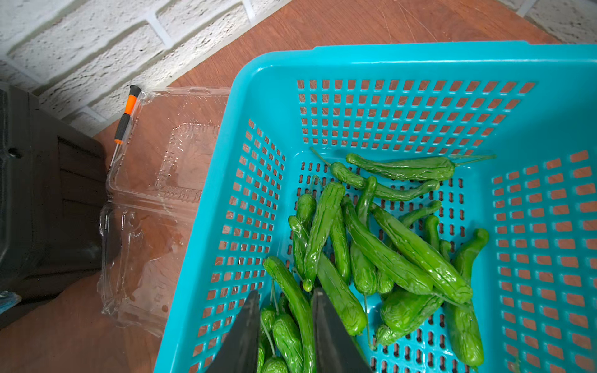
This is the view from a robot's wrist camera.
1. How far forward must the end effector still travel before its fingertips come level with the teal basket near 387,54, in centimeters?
About 10.6 cm, forward only.
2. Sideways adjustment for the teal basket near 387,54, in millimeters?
About 65 mm right, I think.
